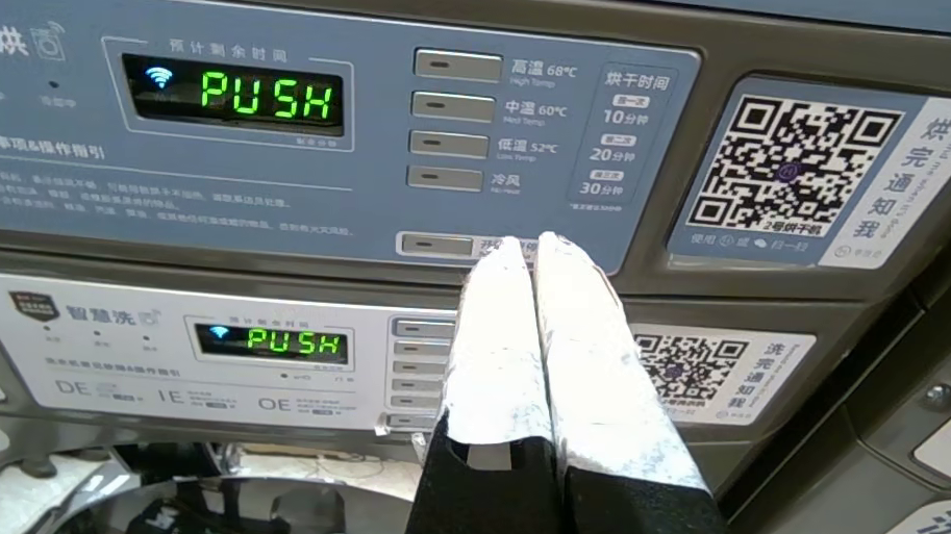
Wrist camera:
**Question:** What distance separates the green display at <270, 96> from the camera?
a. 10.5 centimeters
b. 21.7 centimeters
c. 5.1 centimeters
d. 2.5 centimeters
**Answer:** b.

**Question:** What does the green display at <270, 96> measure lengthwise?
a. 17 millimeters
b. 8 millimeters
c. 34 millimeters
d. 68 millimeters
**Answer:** d.

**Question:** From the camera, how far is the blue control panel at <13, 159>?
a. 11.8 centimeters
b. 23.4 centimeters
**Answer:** b.

